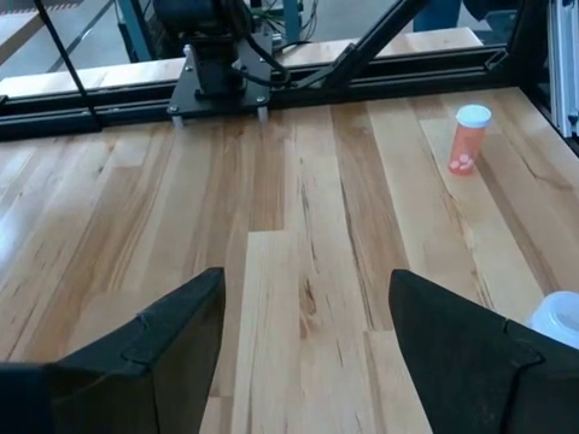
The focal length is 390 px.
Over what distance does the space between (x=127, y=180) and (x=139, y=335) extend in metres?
0.407

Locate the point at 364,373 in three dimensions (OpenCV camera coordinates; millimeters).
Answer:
(51, 105, 263)

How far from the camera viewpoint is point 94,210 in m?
0.407

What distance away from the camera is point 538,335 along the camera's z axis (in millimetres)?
69

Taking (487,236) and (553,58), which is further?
(553,58)

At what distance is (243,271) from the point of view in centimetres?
33.3

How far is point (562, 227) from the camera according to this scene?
33.2cm

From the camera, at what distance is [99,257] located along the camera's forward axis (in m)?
0.360

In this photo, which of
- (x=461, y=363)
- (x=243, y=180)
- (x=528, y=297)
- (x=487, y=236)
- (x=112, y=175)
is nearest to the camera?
(x=461, y=363)

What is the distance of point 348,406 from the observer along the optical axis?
0.250 meters

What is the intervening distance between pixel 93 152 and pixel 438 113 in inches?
16.67

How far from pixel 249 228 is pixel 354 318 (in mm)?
132

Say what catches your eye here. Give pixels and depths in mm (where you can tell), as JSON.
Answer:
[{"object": "clear bottle", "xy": [569, 324]}, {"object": "pink bottle", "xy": [468, 138], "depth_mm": 361}]

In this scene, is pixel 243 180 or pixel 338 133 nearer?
pixel 243 180

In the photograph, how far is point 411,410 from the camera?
0.803 ft

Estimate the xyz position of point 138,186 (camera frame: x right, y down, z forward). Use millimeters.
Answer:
(-168, -34, 427)

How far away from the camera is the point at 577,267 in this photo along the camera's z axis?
0.304 metres

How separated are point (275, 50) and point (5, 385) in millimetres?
613
